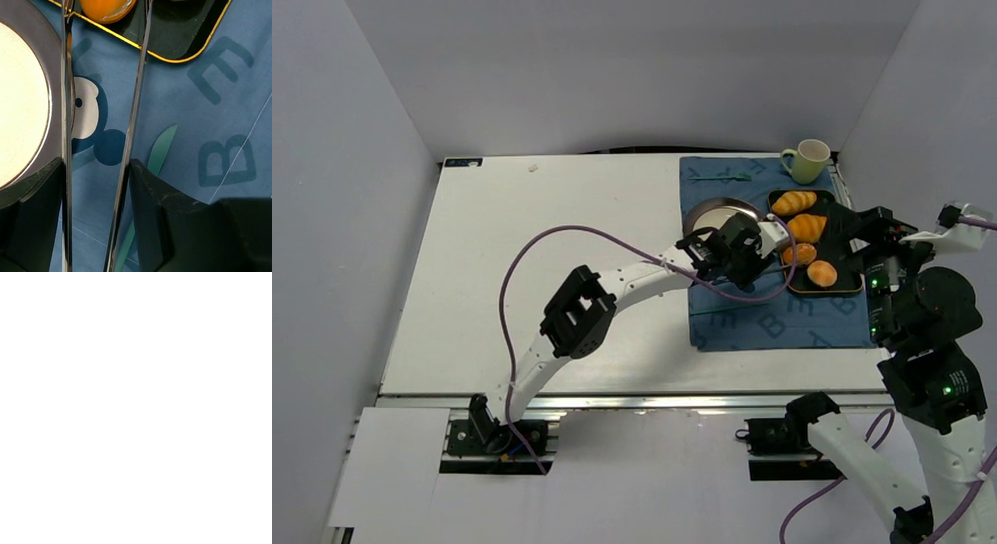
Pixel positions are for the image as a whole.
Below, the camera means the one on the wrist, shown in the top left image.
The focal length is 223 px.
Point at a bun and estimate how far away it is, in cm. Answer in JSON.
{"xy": [106, 8], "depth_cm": 18.9}
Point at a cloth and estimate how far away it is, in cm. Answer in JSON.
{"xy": [199, 113], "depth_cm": 20.8}
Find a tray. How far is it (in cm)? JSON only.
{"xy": [176, 34], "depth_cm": 20.4}
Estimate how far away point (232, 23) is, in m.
0.208
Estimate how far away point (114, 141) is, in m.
0.211
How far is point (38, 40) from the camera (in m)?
0.194
